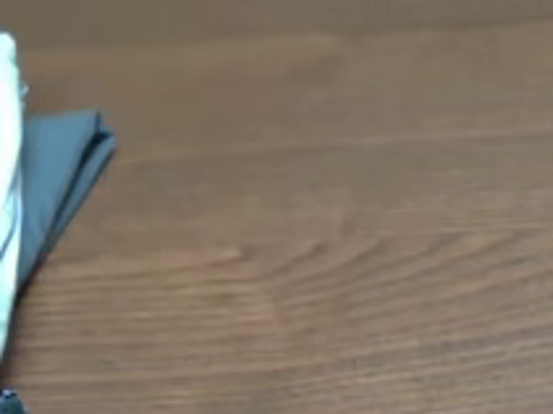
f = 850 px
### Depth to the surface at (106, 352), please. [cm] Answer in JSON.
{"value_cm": 36.7}

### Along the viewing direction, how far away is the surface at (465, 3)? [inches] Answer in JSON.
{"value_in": 22.8}

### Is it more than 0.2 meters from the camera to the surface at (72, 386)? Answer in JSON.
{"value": true}

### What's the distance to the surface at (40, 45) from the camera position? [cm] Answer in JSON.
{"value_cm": 64.9}

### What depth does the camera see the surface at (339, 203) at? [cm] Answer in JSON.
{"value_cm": 43.0}

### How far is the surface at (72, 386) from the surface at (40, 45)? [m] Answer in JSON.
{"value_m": 0.359}

